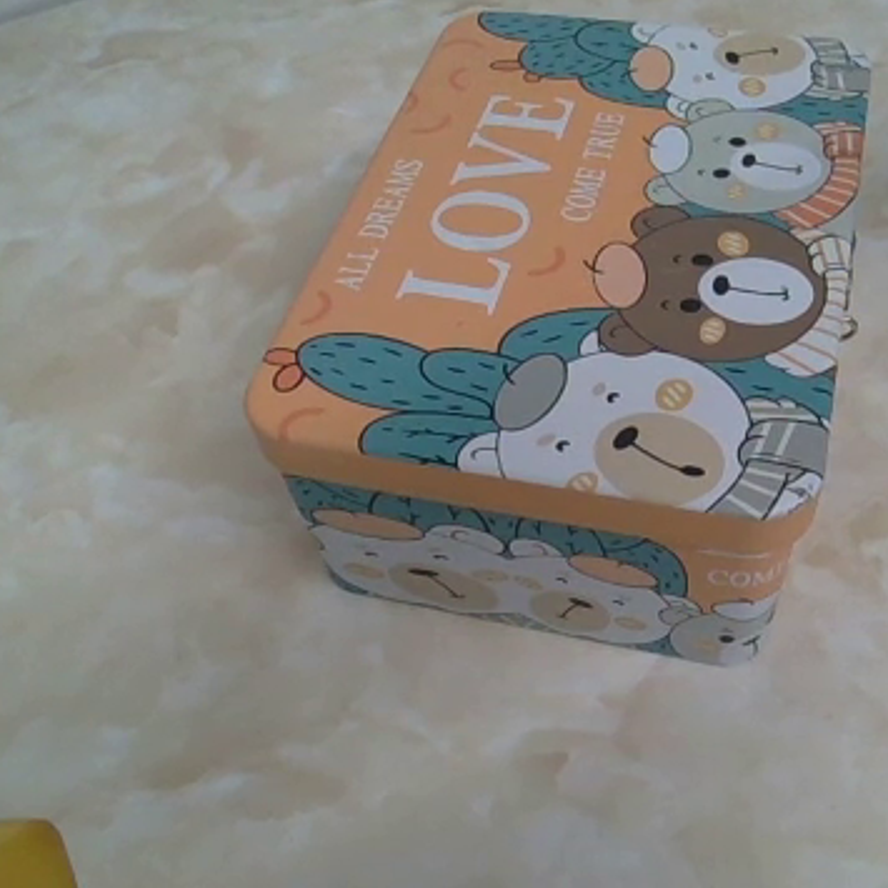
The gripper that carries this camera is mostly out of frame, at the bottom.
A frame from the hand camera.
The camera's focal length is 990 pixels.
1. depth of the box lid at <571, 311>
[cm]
The camera's distance to the box lid at <571, 311> comes out to 23.0 centimetres.
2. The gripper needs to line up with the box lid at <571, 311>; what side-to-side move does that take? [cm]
The left-right offset of the box lid at <571, 311> with respect to the end effector is 0.3 centimetres right.
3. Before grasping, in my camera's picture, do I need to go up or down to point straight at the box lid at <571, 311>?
In my own camera frame, to point at the box lid at <571, 311> I have to go up.
